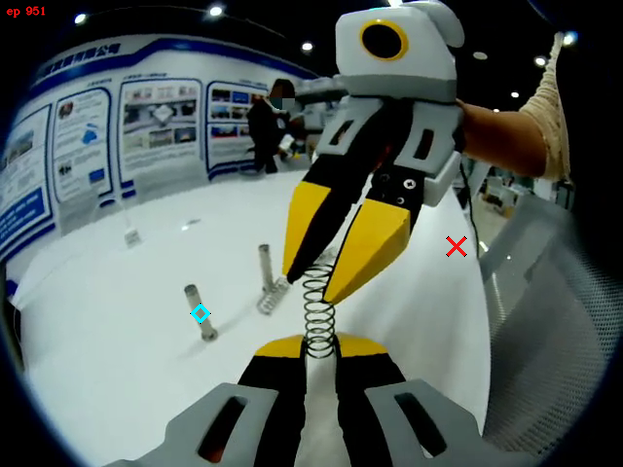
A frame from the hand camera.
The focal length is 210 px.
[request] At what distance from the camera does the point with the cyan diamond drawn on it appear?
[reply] 146 millimeters.
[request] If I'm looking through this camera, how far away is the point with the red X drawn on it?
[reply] 343 millimeters.
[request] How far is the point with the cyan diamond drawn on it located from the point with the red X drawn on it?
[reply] 429 millimeters.
